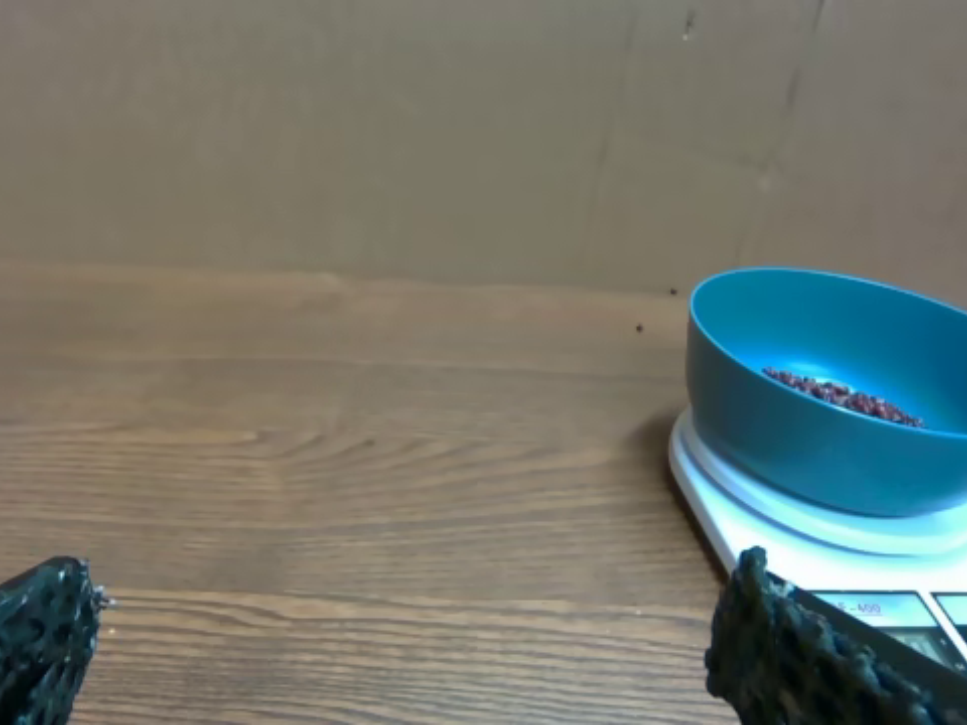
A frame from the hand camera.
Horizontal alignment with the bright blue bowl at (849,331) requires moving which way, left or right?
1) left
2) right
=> 2
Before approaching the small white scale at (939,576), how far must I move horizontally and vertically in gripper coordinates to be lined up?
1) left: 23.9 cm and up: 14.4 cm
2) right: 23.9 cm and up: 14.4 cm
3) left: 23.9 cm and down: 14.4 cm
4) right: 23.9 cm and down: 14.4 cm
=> 4
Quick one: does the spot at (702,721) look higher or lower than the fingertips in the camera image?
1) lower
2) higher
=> 1
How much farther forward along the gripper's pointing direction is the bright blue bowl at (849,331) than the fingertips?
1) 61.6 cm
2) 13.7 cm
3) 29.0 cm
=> 3
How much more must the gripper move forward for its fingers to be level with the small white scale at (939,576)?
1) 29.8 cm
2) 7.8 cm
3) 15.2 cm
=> 3
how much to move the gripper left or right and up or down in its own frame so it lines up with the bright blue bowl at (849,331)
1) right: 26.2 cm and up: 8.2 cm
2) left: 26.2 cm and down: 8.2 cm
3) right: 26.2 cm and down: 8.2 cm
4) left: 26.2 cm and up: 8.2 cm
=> 3
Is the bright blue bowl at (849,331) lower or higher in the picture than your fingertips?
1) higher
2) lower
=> 1
